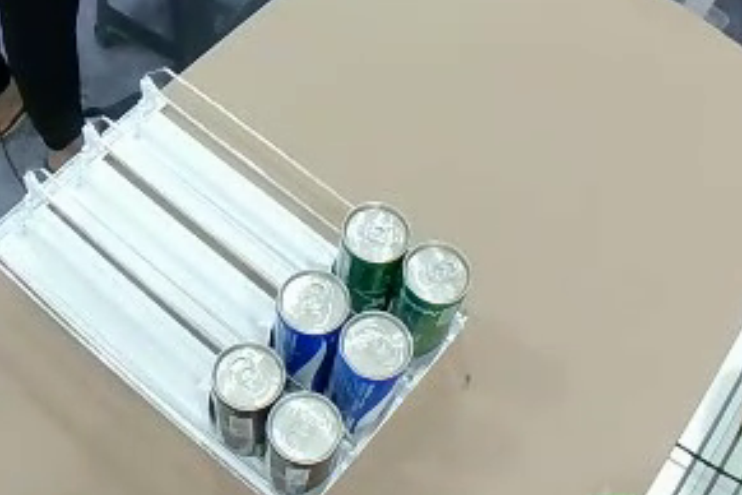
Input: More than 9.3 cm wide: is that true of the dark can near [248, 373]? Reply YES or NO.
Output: NO
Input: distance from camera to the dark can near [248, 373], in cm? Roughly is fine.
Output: 63
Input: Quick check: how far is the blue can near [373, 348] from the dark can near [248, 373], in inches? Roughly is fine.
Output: 3
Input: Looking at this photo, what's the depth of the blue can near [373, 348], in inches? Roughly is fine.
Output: 25
